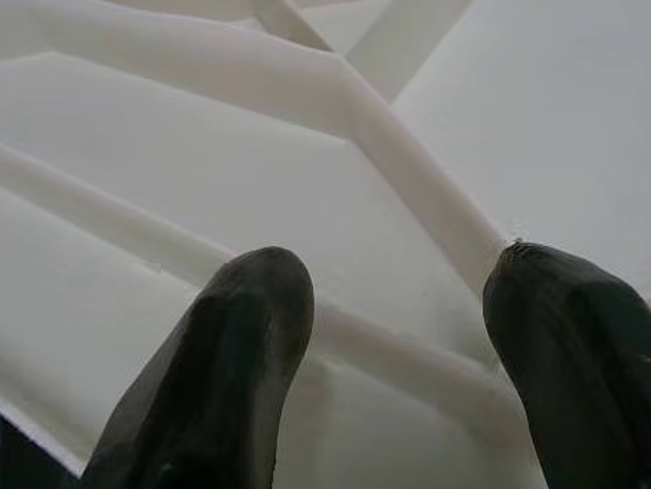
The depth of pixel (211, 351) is 6.7 cm.
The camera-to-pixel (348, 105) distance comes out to 16.3 cm.
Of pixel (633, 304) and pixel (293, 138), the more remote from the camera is pixel (293, 138).
